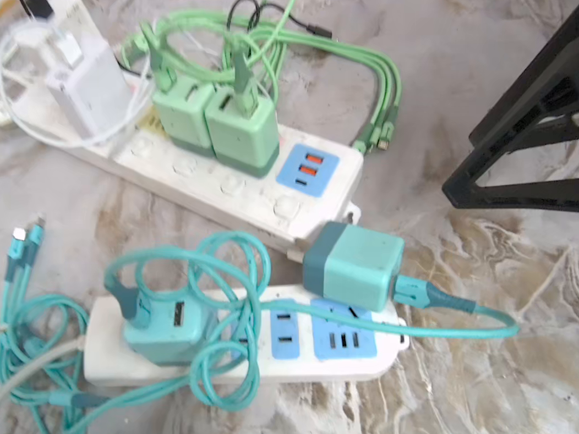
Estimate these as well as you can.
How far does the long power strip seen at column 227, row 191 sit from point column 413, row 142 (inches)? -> 5.9 inches
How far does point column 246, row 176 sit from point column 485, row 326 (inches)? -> 6.9 inches
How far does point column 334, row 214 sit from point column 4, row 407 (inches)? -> 10.0 inches
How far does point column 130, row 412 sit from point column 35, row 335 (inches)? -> 3.6 inches
